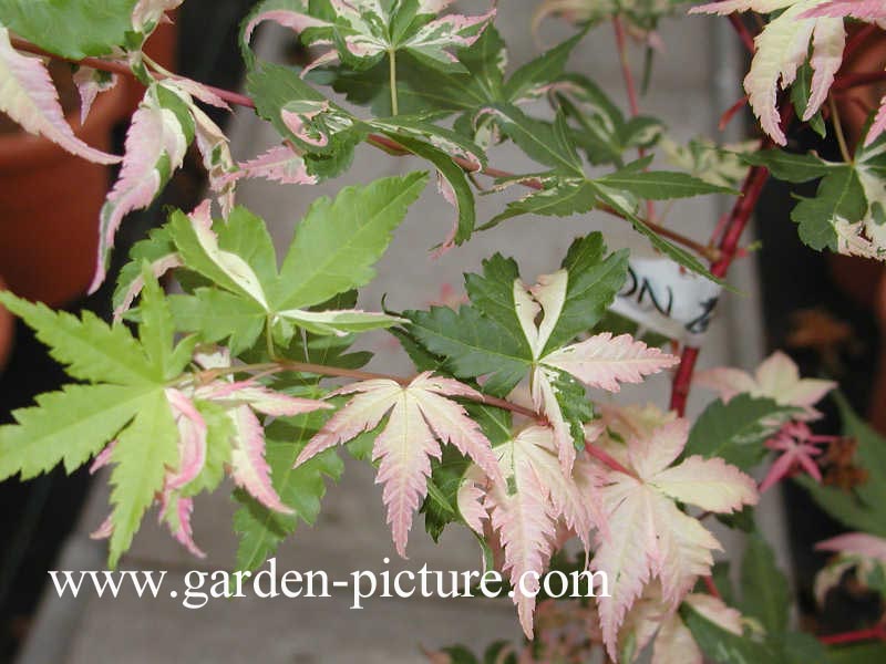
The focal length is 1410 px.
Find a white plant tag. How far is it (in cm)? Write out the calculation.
Position in the image: (668, 299)
Edges: (626, 281), (712, 318)
Size in pixels = √((712 − 626)² + (318 − 281)²) = 94 px
Physical size ≈ 2.9 cm
Depth = focal length × physical size ÷ size in pixels = 1410 × 2.9 ÷ 94 = 43.5 cm
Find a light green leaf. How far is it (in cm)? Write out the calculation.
Position in the image: (140, 468)
Edges: (111, 566), (162, 391)
Size in pixels = √((162 − 111)² + (566 − 391)²) = 182 px
Physical size ≈ 4.1 cm
Depth = focal length × physical size ÷ size in pixels = 1410 × 4.1 ÷ 182 = 31.8 cm
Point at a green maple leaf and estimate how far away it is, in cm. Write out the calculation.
Position in the image: (301, 270)
Edges: (173, 310), (425, 182)
Size in pixels = √((425 − 173)² + (310 − 182)²) = 283 px
Physical size ≈ 7.0 cm
Depth = focal length × physical size ÷ size in pixels = 1410 × 7.0 ÷ 283 = 34.9 cm
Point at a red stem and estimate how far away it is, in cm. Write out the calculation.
Position in the image: (372, 137)
Edges: (12, 38), (715, 253)
Size in pixels = √((715 − 12)² + (253 − 38)²) = 735 px
Physical size ≈ 19.3 cm
Depth = focal length × physical size ÷ size in pixels = 1410 × 19.3 ÷ 735 = 37.0 cm
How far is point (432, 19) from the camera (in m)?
0.386
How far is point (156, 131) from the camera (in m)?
0.342
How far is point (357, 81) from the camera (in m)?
0.417
